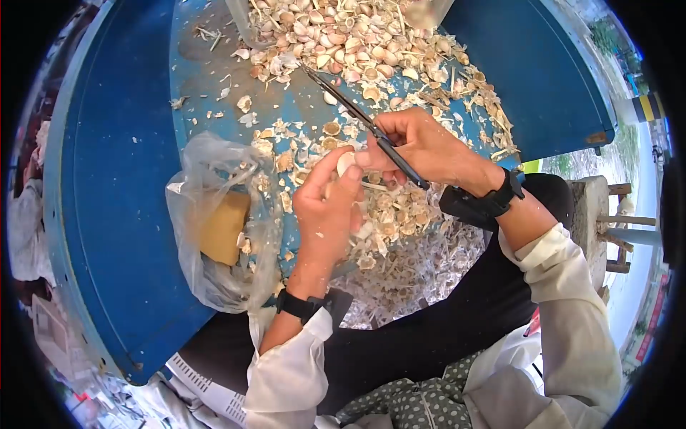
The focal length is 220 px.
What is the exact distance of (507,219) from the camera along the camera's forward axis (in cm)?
20.1

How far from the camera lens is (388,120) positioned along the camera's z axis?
20.8 cm

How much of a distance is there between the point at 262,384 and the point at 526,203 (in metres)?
0.360

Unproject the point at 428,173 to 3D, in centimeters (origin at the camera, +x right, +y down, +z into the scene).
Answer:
(7.7, -3.7, 18.7)

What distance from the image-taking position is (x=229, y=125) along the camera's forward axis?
0.306 metres

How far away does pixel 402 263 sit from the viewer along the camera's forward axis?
1.718 ft

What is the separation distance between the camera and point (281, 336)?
216 mm

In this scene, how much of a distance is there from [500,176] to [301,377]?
0.299 meters

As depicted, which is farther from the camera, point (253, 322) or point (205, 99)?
point (205, 99)

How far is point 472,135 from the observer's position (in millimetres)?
329

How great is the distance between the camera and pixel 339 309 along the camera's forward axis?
27.4cm

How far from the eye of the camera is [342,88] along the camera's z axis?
0.314 metres

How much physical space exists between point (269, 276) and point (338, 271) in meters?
0.100

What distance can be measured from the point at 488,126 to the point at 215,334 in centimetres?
57.9

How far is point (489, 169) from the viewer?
0.177 m

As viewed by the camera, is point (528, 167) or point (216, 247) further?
point (528, 167)

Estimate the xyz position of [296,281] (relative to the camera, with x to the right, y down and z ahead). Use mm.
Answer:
(-50, 73, 227)

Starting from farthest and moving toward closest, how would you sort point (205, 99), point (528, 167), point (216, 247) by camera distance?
point (528, 167), point (205, 99), point (216, 247)

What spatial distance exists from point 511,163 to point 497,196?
0.238 metres

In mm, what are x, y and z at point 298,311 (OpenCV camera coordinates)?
(-49, 107, 222)

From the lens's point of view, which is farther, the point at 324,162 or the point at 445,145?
the point at 324,162

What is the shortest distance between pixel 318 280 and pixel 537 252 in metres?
0.256

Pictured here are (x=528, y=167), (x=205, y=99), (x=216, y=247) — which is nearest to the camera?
(x=216, y=247)
